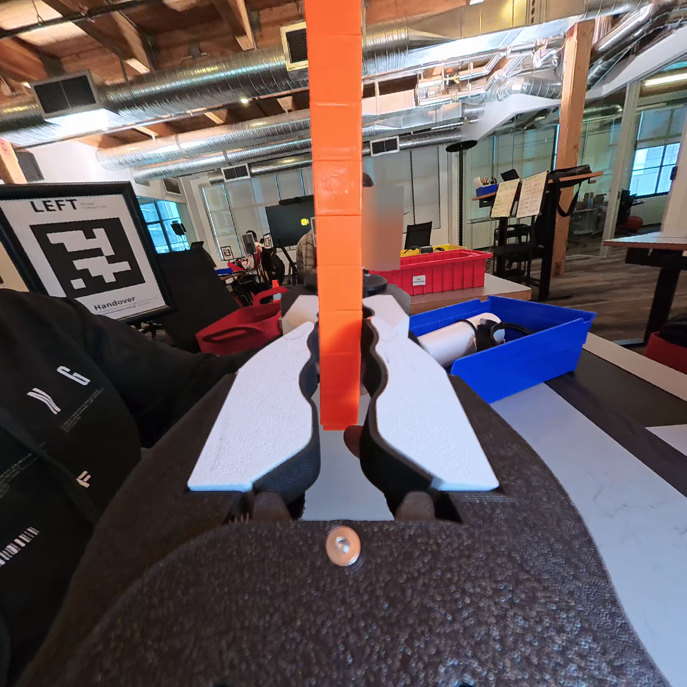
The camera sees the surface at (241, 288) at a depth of 436.5 cm.
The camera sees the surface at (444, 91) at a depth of 467.5 cm.
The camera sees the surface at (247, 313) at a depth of 127.6 cm.
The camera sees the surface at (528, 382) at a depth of 46.0 cm.
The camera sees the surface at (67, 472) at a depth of 29.1 cm.
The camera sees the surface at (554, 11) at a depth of 274.8 cm.
